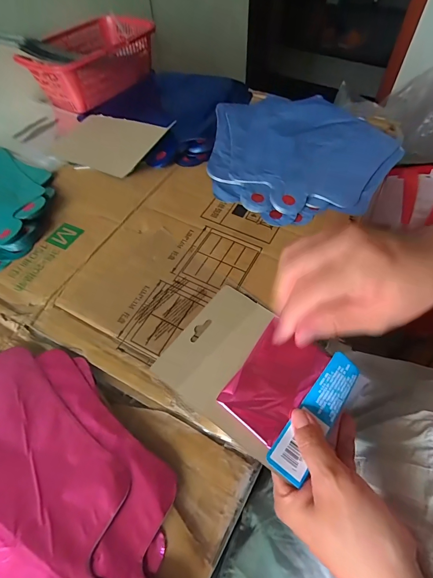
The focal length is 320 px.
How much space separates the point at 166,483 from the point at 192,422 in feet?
0.153

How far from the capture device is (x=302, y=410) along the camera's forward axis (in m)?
0.258

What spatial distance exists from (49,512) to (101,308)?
0.165 metres

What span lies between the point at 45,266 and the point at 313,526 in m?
0.336

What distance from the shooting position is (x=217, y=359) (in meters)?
0.288

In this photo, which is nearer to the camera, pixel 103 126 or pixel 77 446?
pixel 77 446

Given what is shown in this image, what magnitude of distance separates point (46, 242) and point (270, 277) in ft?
0.843

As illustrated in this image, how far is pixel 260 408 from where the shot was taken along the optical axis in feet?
0.854

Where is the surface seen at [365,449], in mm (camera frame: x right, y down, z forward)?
(144, 154, 309)

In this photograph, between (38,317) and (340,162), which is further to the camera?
(340,162)

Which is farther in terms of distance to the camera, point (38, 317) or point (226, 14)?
point (226, 14)

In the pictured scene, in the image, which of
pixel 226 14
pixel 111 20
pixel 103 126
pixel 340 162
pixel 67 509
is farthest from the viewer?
pixel 226 14

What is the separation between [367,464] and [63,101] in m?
0.663

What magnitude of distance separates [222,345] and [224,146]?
289 millimetres

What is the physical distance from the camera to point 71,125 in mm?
557

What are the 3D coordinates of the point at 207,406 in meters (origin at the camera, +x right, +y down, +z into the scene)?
(-0.007, 0.097, 0.266)

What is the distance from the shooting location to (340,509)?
0.653 feet

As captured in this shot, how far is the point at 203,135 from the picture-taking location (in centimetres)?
45.2

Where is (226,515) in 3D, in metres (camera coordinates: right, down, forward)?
(0.007, 0.159, 0.227)

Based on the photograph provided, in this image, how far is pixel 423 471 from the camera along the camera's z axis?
25.2cm

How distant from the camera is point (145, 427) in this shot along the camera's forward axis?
0.262m

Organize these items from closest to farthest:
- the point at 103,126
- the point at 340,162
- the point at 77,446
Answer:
the point at 77,446 < the point at 340,162 < the point at 103,126

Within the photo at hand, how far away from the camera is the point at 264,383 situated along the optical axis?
0.269 meters
